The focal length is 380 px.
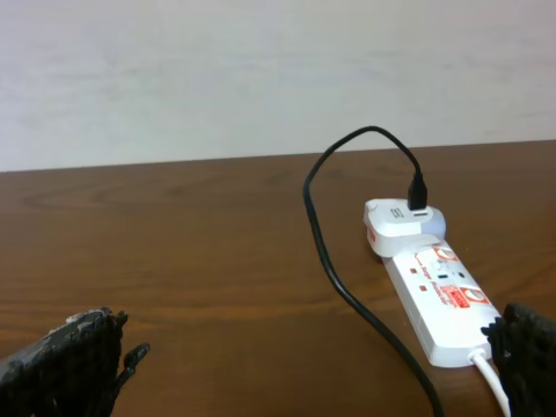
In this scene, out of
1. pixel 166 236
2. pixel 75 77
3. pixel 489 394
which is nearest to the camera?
pixel 489 394

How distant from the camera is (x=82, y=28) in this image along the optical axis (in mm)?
520

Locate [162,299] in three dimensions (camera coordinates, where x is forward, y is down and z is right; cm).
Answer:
(35.1, 8.3, -10.5)

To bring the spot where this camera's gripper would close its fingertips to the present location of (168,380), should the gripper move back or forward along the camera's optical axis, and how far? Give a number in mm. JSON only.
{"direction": "forward", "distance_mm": 184}

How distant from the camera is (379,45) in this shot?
545mm

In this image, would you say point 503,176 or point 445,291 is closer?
point 445,291

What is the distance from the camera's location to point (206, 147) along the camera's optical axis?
0.615 metres

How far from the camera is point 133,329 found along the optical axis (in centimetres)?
32.4

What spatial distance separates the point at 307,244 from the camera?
407 mm

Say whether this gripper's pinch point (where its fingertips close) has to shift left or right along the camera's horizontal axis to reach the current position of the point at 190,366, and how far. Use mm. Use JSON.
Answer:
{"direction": "left", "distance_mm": 71}

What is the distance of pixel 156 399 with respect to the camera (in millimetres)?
266

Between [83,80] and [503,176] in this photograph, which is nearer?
[503,176]

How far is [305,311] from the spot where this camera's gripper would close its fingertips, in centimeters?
23.8

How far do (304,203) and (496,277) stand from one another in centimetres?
23.4

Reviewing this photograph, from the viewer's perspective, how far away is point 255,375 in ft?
0.902

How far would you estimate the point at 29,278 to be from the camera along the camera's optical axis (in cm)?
39.3

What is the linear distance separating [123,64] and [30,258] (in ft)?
0.959

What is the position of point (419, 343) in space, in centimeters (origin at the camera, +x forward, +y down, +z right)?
(28.6, 10.5, 11.1)

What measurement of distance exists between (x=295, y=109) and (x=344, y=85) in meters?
0.083

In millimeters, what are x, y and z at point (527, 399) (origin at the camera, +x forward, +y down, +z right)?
(76, 41, 53)

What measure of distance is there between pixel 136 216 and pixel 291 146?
0.876 ft

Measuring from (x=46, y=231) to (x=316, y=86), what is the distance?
1.357 ft

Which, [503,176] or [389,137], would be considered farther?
[389,137]

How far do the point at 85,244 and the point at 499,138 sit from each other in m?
0.654

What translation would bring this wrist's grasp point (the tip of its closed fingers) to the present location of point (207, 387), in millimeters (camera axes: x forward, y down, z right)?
(175, 93, -55)

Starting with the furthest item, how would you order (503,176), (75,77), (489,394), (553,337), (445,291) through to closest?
1. (75,77)
2. (503,176)
3. (445,291)
4. (489,394)
5. (553,337)

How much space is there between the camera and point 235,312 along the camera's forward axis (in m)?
0.331
